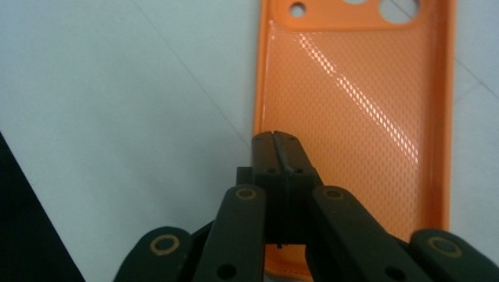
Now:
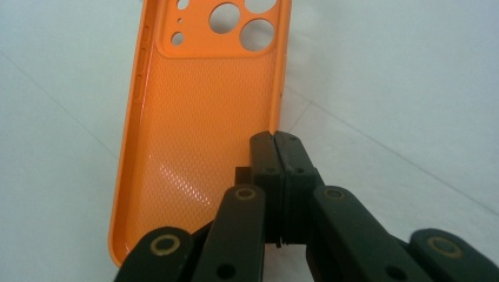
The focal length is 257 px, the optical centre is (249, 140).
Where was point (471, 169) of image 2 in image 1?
out of view
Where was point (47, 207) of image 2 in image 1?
[109, 128]
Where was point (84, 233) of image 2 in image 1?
[149, 168]
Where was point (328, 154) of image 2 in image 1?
[486, 154]
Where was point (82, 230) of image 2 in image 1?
[148, 165]
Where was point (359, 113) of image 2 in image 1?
out of view
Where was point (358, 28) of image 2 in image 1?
out of view
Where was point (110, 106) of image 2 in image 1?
[202, 22]
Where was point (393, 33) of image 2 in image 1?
out of view
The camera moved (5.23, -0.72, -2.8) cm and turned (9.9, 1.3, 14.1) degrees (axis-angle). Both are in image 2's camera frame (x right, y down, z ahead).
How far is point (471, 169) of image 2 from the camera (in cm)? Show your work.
Match in image 1: out of view, so can't triangulate
Depth ≈ 11.7 cm
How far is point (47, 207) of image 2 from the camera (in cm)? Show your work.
Match in image 1: (109, 128)
Lens distortion: small
Without the rotation = (109, 128) rotated by (-9.9, -1.3, -14.1) degrees = (106, 209)
Parallax in x = 106 - 47 = 59 px
Pixels from centre = 106 - 249 = -143 px
Depth = (focal length * move right - pixels from centre * move ahead) / parallax = (257 * 5.23 - (-143) * (-2.8)) / 59 = (1344.11 - 400.4) / 59 = 943.71 / 59 = 16.0 cm
